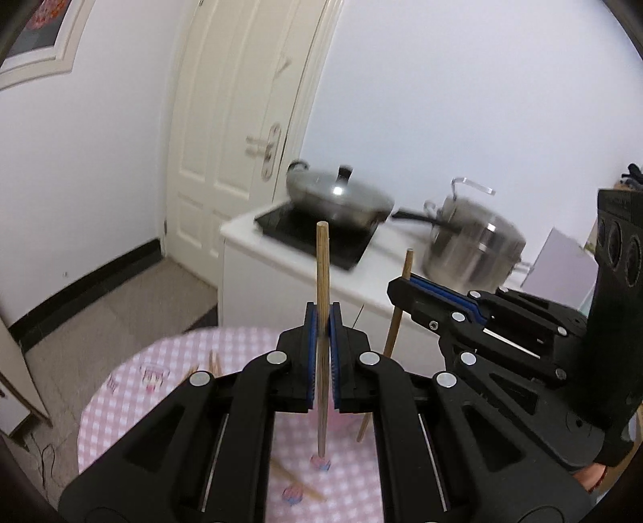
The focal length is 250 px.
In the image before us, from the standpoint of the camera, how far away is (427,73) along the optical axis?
0.655 metres

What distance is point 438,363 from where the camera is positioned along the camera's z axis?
19.66 inches

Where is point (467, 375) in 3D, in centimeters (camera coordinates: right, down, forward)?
(5.1, 4.5, 6.8)

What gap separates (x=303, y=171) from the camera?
0.721m

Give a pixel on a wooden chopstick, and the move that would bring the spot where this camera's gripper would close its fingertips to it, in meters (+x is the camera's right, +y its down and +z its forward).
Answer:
[322,262], offset (0.000, -0.028, -0.017)

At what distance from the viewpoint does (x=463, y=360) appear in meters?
0.074

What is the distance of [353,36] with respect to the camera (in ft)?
2.223

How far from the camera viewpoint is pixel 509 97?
57.1 centimetres

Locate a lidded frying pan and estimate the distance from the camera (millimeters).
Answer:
[337, 197], 565 millimeters

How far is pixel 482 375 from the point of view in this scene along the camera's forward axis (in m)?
0.065

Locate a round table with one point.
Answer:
(120, 386)

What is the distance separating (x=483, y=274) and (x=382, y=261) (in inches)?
11.04

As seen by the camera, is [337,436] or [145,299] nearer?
[337,436]

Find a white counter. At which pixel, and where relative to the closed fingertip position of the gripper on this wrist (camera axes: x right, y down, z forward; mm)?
(251, 246), offset (-168, -38, 439)

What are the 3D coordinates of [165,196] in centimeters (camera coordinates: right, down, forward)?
(-101.0, -33.0, 133.9)

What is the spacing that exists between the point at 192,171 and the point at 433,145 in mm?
1179

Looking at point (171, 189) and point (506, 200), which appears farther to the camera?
point (171, 189)

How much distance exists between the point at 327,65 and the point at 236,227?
70.0 centimetres

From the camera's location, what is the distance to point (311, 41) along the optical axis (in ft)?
2.391

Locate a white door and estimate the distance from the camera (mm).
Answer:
(225,120), 997 mm

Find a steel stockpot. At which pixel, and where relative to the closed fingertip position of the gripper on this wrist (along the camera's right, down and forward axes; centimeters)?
[474, 250], offset (36.3, -3.0, 38.7)

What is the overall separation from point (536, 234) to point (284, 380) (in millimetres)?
1061

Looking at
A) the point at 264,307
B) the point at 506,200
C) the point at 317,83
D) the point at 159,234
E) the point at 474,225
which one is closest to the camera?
the point at 474,225
